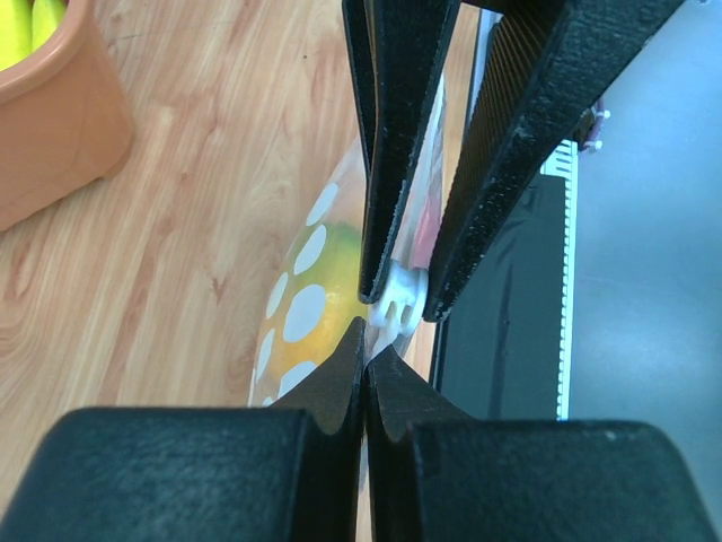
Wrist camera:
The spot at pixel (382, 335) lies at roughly 104 millimeters from the camera.
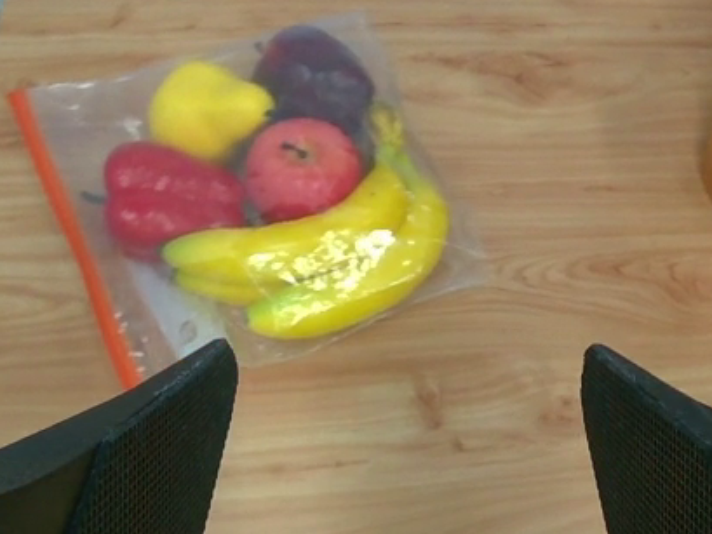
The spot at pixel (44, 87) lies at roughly 481 millimeters from the camera.
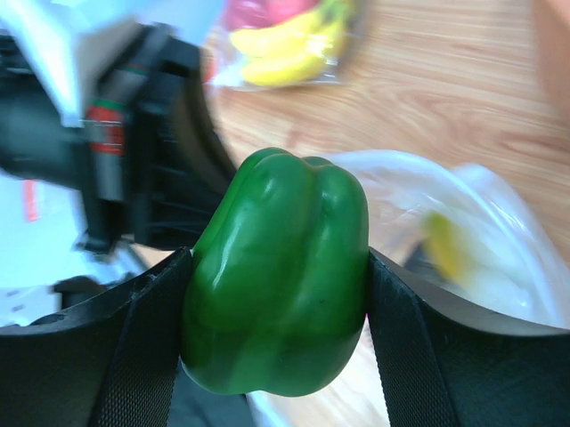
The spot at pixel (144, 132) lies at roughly 131 millimeters from the camera.
